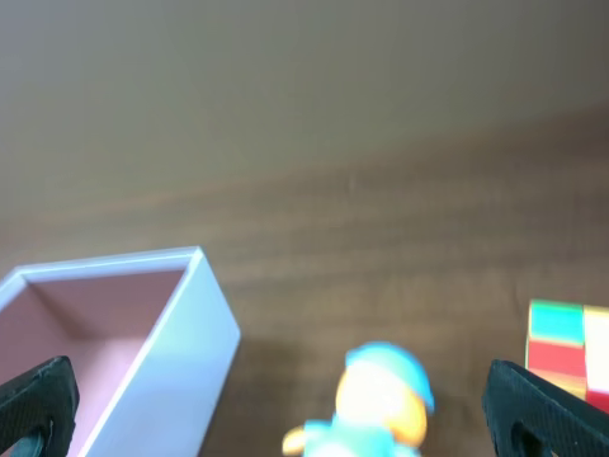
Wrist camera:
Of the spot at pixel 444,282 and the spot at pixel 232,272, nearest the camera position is the spot at pixel 444,282.
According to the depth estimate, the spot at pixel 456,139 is 566 mm from the camera.
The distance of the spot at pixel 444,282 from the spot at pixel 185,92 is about 439 mm.
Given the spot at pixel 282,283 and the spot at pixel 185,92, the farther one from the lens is the spot at pixel 185,92.
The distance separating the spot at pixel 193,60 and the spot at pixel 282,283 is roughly 347 mm.
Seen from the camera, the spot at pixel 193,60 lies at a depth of 551 mm.
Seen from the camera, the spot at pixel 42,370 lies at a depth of 81 mm.
